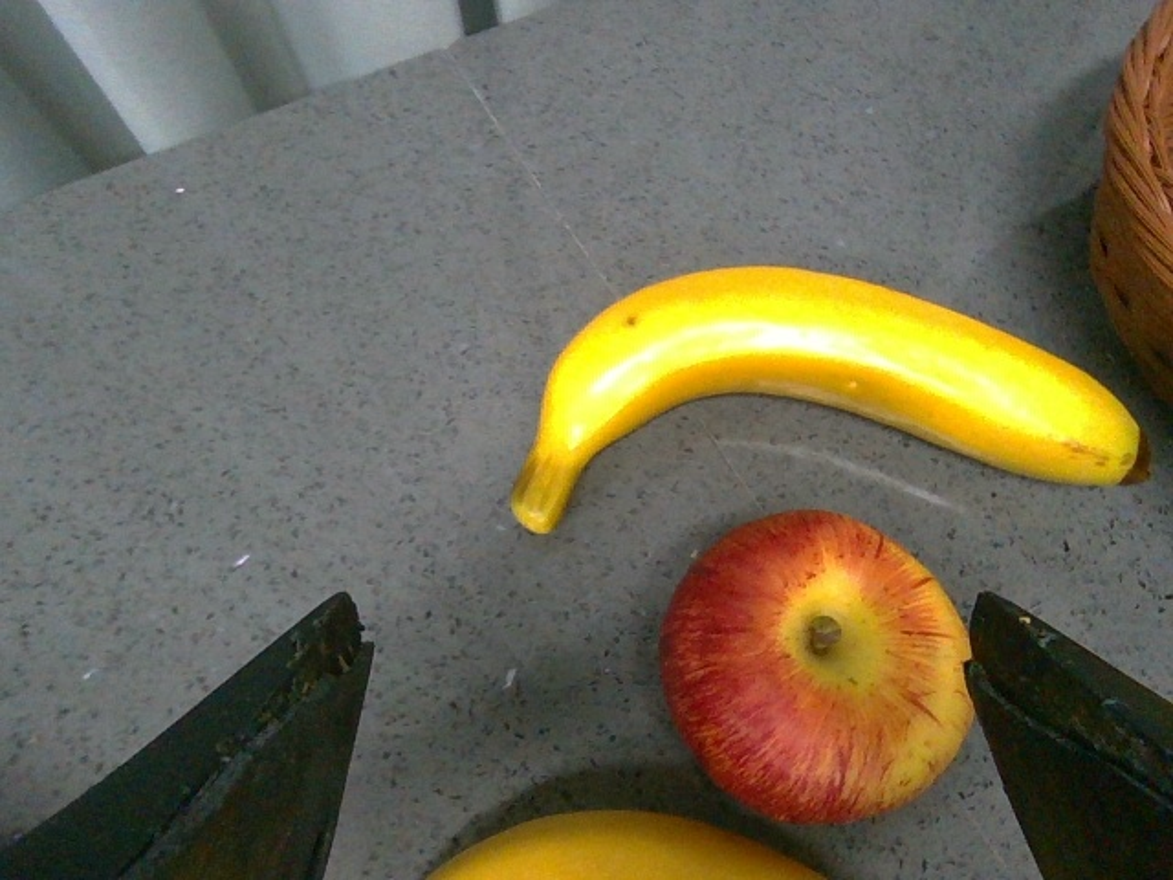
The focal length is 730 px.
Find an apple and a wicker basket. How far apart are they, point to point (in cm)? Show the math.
Apple: pixel (816, 646), depth ≈ 15.9 cm
Wicker basket: pixel (1133, 215), depth ≈ 21.9 cm
Difference in the image plane ≈ 16.2 cm
Depth difference = 21.9 - 15.9 = 6.0 cm
Total distance = √(difference in the image plane² + depth difference²) = √(16.2² + 6.0²) = 17.3 cm
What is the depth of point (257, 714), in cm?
7.4
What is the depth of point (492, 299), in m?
0.279
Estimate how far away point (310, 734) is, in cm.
8.3
